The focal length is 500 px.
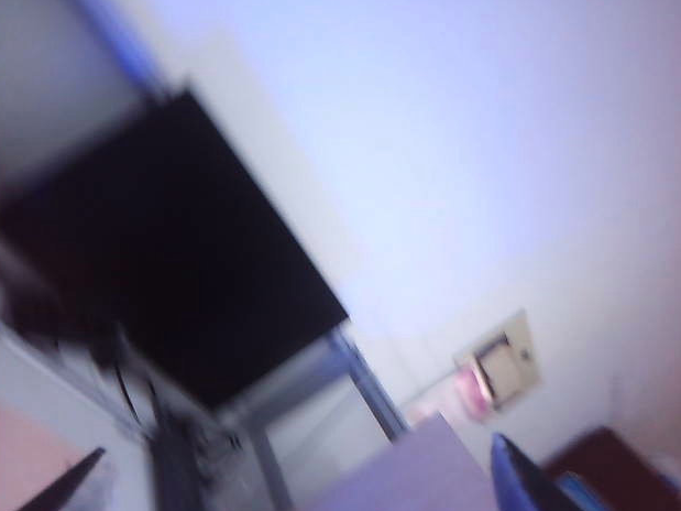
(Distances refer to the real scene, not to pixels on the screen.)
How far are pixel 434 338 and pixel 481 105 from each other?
0.577 m

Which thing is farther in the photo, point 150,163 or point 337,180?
point 337,180

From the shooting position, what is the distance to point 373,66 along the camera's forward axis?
85.5 cm

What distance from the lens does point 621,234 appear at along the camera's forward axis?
4.397ft

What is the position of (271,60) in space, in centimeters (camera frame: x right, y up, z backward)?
(-10.9, 30.7, -78.8)

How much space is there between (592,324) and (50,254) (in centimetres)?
142.3

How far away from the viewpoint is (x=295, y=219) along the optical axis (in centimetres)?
93.6

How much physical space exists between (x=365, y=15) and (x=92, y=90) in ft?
1.415

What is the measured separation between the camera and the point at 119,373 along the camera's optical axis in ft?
2.815

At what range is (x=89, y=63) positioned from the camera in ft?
2.270

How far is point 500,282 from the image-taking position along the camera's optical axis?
1247 millimetres

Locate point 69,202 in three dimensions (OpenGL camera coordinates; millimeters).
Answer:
(-358, 71, -671)

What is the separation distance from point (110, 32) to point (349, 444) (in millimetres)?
824

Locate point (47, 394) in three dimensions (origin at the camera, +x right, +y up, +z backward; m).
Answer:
(-0.382, -0.182, -0.663)

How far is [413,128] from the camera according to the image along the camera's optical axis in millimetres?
940

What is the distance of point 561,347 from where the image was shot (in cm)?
149.4

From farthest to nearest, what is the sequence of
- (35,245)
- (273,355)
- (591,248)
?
(591,248)
(273,355)
(35,245)

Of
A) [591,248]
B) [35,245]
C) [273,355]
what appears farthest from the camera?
[591,248]

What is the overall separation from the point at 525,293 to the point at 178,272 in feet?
2.984

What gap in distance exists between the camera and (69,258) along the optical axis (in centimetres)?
70.2

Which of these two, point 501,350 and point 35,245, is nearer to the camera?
point 35,245

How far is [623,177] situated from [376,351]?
0.749m

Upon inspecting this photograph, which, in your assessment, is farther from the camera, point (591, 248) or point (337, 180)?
point (591, 248)
